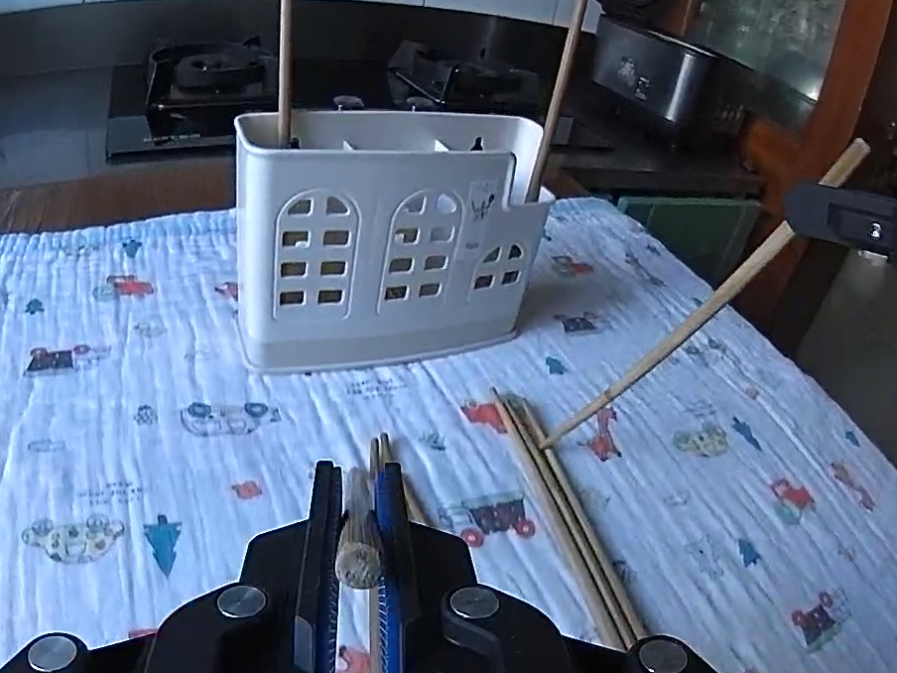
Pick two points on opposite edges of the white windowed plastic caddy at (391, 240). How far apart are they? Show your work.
True span: about 15.7 cm
Opposite edges: (391, 362), (393, 113)
Span in the image = sqrt((393 - 391)^2 + (362 - 113)^2) = 249 px
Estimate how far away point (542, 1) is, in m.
1.19
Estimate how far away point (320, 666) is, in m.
0.07
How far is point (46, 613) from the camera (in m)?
0.23
